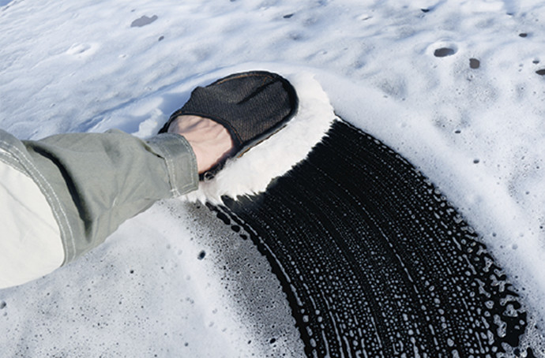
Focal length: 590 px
How far does the camera sit from the white wool fur trim, in centimetres? Just the number.
Answer: 83.0
